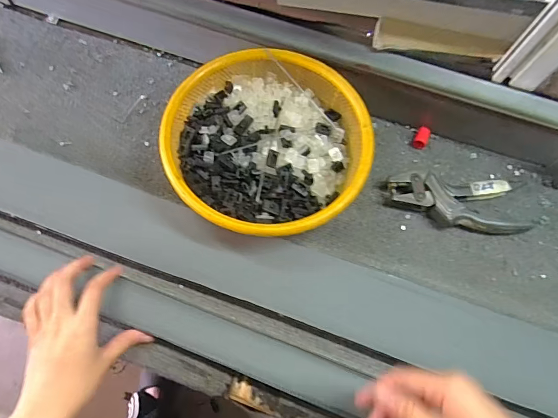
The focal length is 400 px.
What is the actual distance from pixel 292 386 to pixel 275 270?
122 millimetres

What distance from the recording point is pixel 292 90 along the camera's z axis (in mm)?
519

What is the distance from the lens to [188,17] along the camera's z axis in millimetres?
530

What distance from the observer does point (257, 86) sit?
20.13 inches

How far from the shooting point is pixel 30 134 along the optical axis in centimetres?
50.9

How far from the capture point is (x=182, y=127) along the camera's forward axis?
1.575 feet

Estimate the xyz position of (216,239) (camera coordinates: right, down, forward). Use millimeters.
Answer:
(-73, 36, 461)

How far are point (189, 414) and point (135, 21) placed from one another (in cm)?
118.9

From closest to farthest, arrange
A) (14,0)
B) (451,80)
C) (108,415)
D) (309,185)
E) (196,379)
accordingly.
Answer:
(196,379), (309,185), (451,80), (14,0), (108,415)

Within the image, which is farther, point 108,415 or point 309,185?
point 108,415

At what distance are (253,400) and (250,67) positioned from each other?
15.70 inches

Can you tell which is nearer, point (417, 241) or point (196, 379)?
point (196, 379)

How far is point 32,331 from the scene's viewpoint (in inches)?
14.77

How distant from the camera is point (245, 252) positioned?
18.02 inches

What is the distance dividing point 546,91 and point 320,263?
344mm

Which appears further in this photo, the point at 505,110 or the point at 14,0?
the point at 14,0

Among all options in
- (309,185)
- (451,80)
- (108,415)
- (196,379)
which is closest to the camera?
(196,379)

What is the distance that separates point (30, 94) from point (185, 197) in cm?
31.5

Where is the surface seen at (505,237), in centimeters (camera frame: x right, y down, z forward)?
(27.9, 3.5, 51.5)

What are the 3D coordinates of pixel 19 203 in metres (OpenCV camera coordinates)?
(-0.318, -0.006, 0.466)

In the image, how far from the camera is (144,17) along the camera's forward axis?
561 millimetres

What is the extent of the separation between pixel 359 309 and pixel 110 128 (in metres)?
0.394

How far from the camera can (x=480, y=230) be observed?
49.9 centimetres
